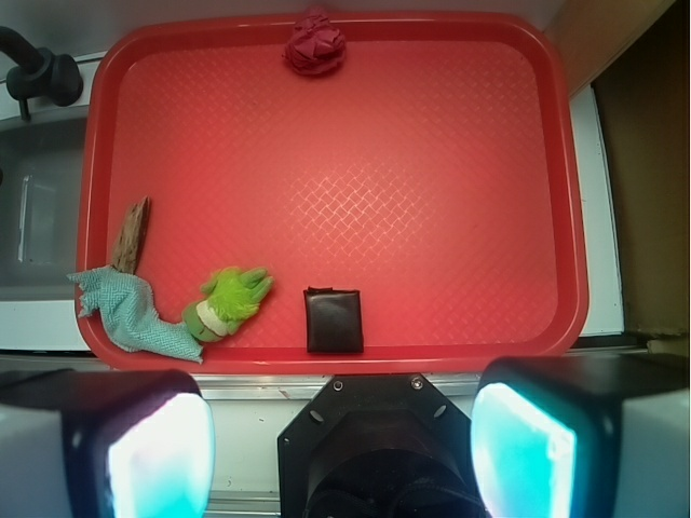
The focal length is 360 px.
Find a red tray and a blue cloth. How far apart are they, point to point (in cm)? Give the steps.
Red tray: pixel (431, 162), depth ≈ 29.8 cm
Blue cloth: pixel (130, 308), depth ≈ 26.0 cm
Gap in the image plane ≈ 26.3 cm
Depth gap = 29.8 − 26.0 = 3.8 cm
Total distance = √(gap in the image plane² + depth gap²) = √(26.3² + 3.8²) = 26.6 cm
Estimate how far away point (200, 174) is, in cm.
30.2
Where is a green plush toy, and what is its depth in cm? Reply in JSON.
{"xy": [225, 301], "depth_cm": 25.6}
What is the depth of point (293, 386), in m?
0.286
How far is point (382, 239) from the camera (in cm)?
29.3
